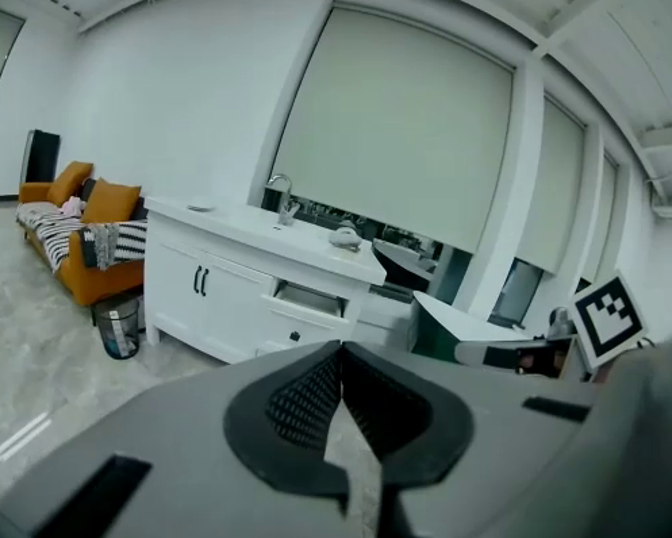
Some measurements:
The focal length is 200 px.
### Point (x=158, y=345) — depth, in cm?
92.3

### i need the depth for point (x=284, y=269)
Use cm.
73.7

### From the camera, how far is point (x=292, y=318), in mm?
650

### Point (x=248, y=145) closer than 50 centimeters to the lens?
No.

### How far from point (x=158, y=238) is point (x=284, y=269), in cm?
60.1

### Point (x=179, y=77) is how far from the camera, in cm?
88.7

